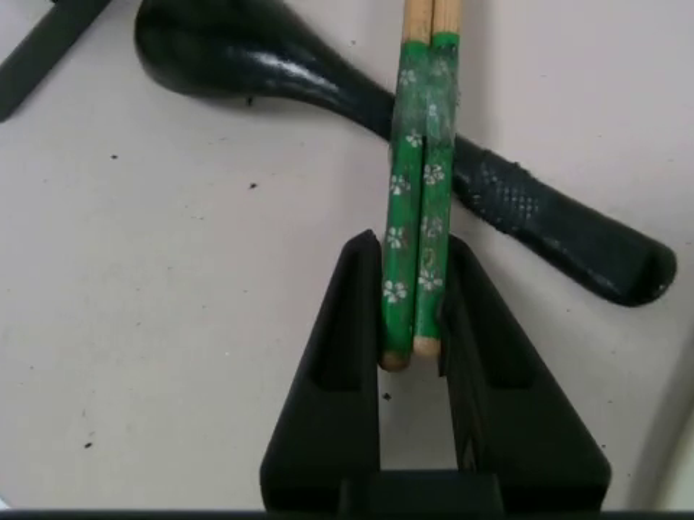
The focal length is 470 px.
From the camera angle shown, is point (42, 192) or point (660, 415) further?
point (42, 192)

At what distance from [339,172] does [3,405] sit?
12.5 centimetres

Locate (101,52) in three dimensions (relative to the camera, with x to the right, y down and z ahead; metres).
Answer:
(-0.085, -0.072, 0.166)

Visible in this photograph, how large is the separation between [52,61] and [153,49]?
2.01 inches

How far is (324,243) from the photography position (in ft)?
0.46

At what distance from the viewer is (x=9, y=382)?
0.15 m

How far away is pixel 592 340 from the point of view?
0.12 m

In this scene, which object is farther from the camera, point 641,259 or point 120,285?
point 120,285

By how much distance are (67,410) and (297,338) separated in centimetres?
7.4

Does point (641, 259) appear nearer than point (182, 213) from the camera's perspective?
Yes

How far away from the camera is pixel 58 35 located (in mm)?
162

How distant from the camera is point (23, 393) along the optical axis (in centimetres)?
14.8

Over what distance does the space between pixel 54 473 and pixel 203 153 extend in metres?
0.10

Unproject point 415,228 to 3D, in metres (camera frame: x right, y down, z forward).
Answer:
(0.016, -0.007, 0.108)

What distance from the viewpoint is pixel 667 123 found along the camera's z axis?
130mm

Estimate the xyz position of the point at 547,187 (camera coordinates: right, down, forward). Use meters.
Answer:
(0.053, -0.019, 0.122)

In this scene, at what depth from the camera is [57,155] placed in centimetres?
16.1

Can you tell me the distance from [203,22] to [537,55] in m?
0.10

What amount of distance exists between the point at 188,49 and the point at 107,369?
0.10 meters

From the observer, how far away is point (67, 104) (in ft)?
0.54

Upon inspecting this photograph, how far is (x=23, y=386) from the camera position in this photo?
0.15 metres
